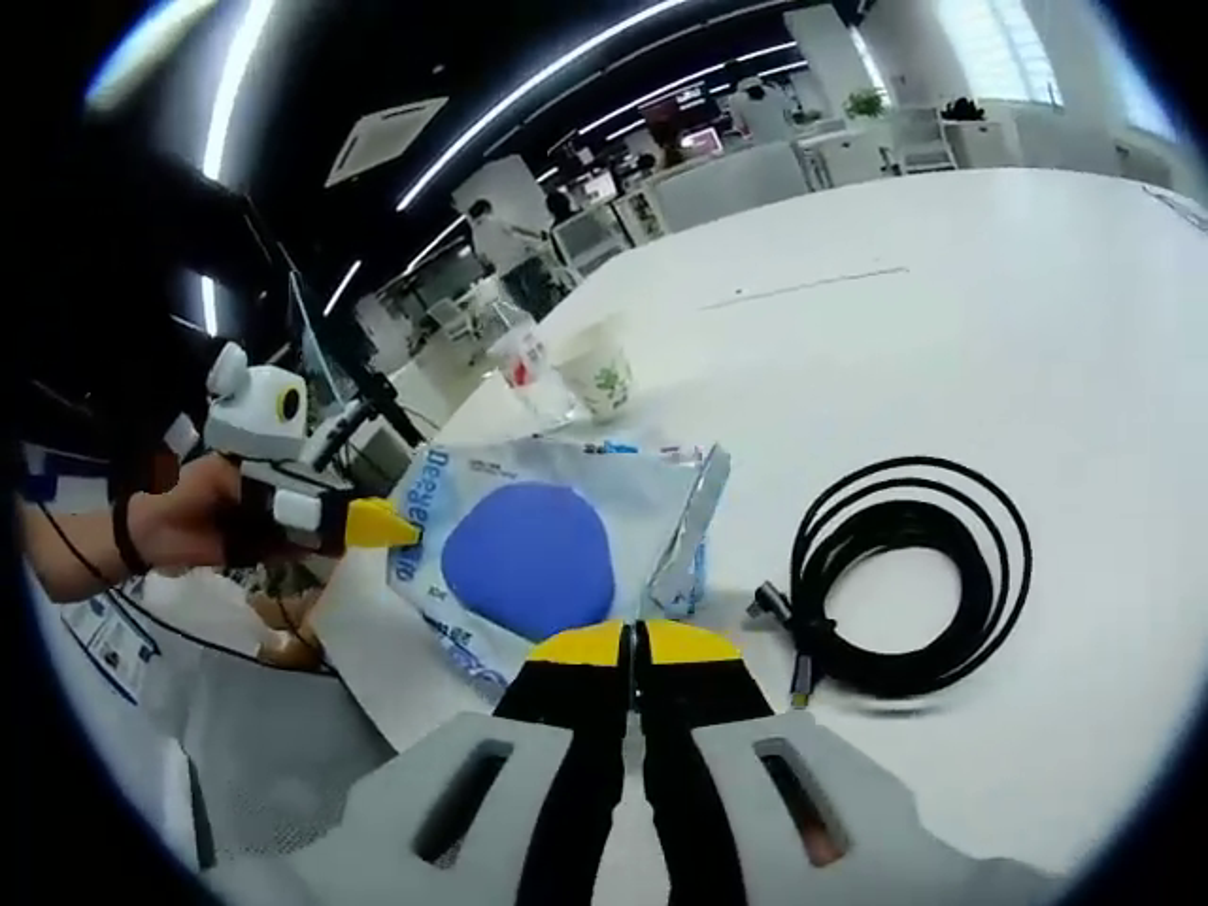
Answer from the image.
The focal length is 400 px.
(1) To grasp the cup located at x=593, y=367, what opening width is needed?
Solution: 5.9 centimeters
(2) Guess the length of the cup located at x=593, y=367.
Solution: 8.3 centimeters
